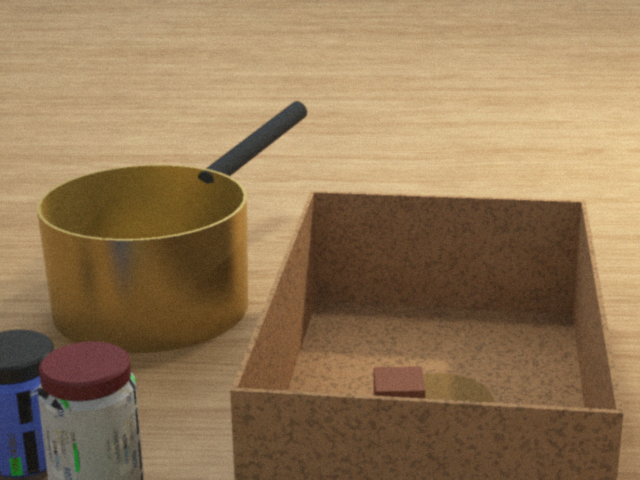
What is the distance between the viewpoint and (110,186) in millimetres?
1244

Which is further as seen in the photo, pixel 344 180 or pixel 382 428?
pixel 344 180

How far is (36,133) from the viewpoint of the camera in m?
1.722

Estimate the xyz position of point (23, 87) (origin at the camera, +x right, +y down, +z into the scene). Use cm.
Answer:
(-47.8, -24.6, 194.3)

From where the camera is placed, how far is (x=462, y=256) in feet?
3.812

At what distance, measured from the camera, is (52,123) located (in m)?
1.765

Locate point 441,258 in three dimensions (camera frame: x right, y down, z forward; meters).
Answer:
(0.117, 0.018, 1.166)

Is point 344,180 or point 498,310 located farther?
point 344,180

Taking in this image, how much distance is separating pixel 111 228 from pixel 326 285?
0.241 metres

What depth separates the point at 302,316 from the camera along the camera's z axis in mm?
1114

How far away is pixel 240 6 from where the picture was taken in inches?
97.51

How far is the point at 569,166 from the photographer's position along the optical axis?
156.5cm

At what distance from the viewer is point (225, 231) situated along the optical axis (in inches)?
43.79

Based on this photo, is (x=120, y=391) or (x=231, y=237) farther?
(x=231, y=237)

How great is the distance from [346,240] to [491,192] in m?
0.367

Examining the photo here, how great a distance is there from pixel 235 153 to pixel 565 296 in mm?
369

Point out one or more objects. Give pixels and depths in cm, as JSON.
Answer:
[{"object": "pot", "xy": [156, 272], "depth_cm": 108.4}]

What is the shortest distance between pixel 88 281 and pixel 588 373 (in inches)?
17.67
